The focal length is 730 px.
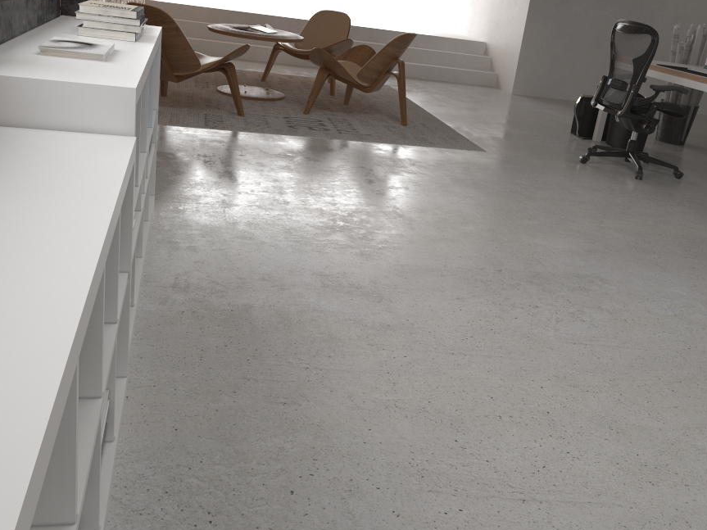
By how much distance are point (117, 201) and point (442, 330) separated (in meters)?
1.46

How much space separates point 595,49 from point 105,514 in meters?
8.75

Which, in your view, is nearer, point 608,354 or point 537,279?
point 608,354

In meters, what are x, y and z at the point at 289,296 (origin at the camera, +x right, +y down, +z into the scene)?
(-0.23, 0.11, 2.63)

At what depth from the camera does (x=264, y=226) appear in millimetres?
3280

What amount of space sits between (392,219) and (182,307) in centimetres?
144

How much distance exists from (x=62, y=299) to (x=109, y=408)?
80 centimetres

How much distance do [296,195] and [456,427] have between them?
2035mm

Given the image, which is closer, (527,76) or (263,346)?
(263,346)

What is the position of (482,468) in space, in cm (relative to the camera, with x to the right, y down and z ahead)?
(32, 51, 185)

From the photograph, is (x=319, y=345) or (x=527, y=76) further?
(x=527, y=76)

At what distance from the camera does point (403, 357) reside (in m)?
2.32

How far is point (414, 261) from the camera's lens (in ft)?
10.2

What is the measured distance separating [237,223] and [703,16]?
8.13 metres

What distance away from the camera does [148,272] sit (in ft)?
8.78

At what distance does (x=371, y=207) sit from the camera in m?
3.75

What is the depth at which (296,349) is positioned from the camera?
229cm

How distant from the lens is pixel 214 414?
1.92 m

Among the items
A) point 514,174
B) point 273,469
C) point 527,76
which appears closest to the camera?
point 273,469

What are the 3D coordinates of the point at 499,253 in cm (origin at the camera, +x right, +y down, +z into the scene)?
(67, -5, 334)

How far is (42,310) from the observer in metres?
0.90

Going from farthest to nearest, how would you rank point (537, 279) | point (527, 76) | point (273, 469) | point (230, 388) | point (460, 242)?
point (527, 76) > point (460, 242) > point (537, 279) > point (230, 388) > point (273, 469)

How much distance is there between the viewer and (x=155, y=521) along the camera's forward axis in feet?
5.10
